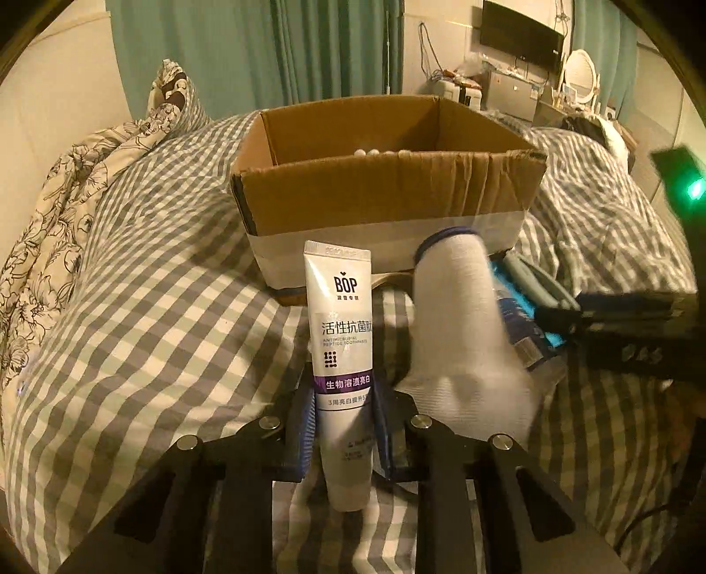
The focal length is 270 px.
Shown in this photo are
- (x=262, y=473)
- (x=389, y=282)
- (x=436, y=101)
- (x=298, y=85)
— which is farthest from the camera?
(x=298, y=85)

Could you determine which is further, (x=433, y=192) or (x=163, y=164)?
(x=163, y=164)

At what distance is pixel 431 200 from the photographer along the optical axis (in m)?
0.148

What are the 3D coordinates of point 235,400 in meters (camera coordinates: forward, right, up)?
(0.114, -0.049, -0.046)

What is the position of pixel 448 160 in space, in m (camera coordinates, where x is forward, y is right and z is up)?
(0.129, 0.060, 0.079)

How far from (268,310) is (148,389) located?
0.322 ft

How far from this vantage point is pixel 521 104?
46.15 inches

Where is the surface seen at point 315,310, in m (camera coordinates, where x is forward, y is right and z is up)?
(0.098, -0.010, -0.003)

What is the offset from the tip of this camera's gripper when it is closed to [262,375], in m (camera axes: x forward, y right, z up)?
(0.004, -0.041, -0.004)

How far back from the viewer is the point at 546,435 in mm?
119

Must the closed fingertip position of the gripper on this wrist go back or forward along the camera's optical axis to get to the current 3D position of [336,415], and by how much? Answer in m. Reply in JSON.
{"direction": "back", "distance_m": 0.034}

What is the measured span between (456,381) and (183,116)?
0.604 m

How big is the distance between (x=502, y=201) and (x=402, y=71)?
2151 mm

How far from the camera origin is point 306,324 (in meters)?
0.189

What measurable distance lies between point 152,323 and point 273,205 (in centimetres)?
9.1

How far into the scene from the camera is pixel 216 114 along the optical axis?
2.996ft

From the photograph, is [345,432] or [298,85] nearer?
[345,432]

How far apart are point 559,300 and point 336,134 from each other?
0.280 metres

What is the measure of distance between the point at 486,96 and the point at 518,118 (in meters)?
0.283

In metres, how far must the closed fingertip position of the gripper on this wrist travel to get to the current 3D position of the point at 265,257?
0.087

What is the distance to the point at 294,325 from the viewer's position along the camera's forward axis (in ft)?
0.602

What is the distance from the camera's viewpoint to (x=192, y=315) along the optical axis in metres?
0.134

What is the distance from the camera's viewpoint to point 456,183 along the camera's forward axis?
0.463 ft

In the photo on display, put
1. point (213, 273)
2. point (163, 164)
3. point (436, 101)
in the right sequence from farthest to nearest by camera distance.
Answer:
point (163, 164), point (436, 101), point (213, 273)

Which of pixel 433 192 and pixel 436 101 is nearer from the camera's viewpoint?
pixel 433 192

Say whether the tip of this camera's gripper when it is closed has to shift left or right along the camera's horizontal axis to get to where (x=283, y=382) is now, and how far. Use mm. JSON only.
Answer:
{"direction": "left", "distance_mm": 32}

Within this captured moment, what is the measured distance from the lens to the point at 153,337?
11.3 cm
